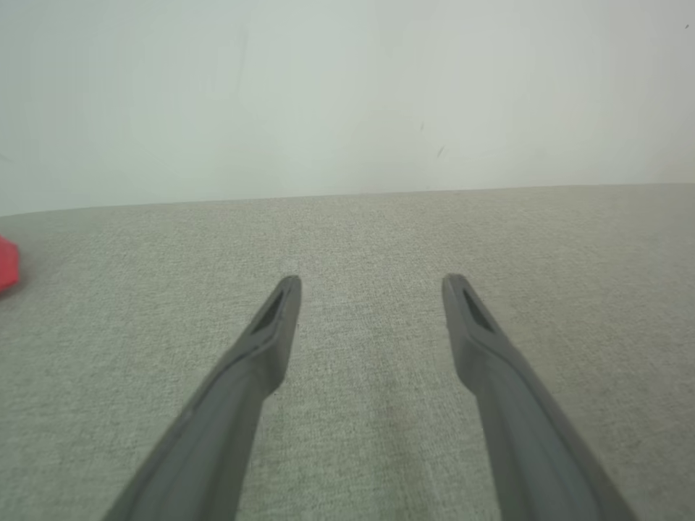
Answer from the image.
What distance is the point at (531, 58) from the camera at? ~495mm
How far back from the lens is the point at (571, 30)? ~482mm
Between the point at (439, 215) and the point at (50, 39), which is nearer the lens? The point at (439, 215)
